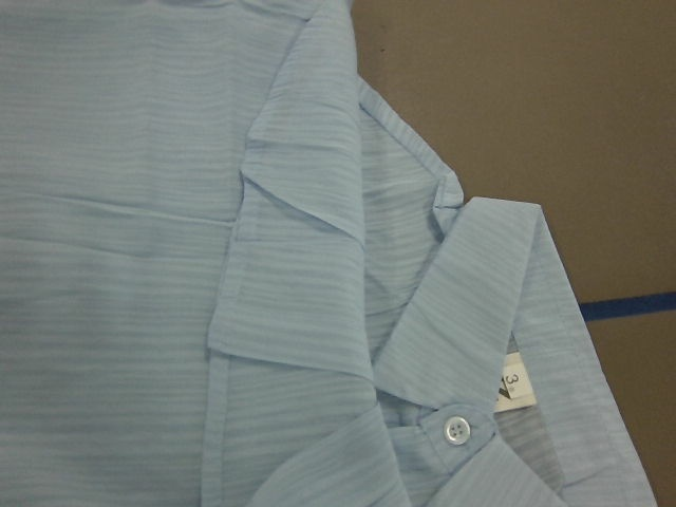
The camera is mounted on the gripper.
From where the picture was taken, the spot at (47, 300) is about twenty-two centimetres away.
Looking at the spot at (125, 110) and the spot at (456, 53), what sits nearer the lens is the spot at (125, 110).
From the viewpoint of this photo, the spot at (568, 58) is thirty-three centimetres away.
